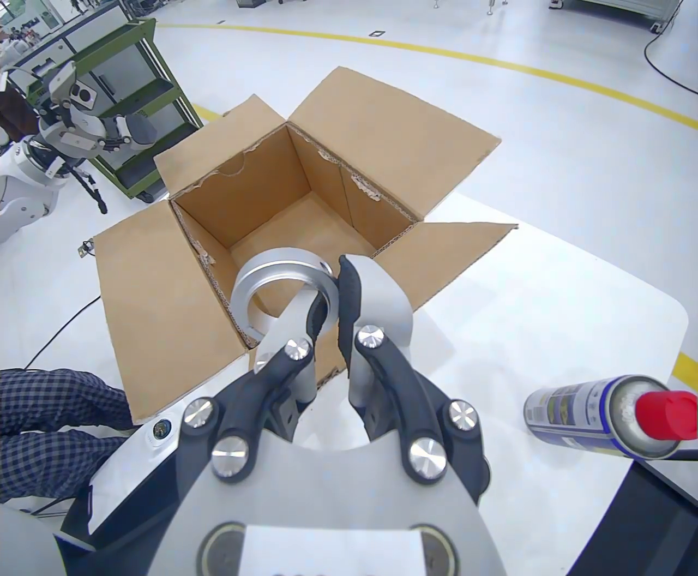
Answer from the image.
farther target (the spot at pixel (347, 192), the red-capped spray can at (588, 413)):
spot at pixel (347, 192)
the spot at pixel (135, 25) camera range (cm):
116.6
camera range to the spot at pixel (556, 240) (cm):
40.2
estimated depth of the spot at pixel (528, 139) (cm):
132.9
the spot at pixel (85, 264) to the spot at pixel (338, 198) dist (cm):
177.7
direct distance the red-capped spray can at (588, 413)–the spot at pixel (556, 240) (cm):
30.0
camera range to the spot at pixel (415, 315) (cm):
40.5
